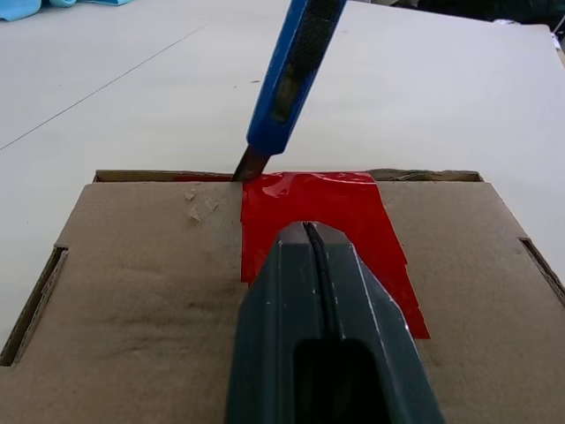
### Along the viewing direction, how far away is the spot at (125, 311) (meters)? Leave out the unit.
0.089

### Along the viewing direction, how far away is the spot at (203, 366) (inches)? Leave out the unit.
3.1

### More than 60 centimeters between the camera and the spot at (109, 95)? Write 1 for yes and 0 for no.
0

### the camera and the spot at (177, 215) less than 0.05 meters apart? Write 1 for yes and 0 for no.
0

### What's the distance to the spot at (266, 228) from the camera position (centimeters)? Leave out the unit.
10.6

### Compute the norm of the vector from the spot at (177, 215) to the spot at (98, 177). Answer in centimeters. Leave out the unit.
4.0

